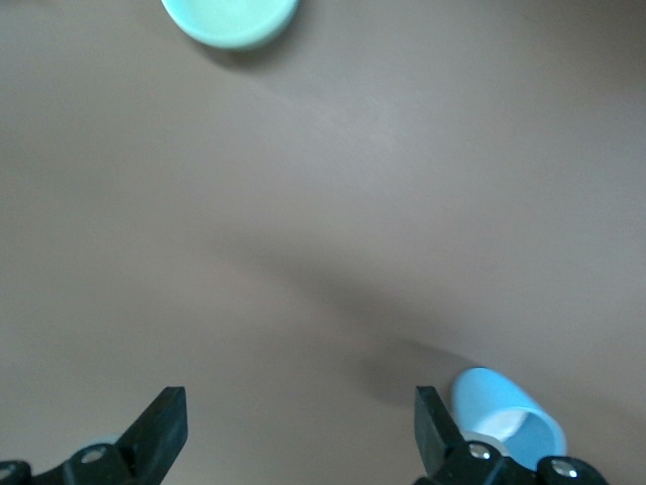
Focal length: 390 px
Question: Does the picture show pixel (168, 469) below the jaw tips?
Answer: yes

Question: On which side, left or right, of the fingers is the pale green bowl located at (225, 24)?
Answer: left

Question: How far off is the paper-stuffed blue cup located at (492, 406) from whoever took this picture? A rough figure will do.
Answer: ~0.35 m

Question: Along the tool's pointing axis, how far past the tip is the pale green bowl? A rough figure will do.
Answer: ~0.25 m

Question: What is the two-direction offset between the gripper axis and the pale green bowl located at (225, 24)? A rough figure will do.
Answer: left by 0.09 m and up by 0.26 m

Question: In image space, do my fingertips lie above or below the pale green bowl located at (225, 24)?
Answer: below

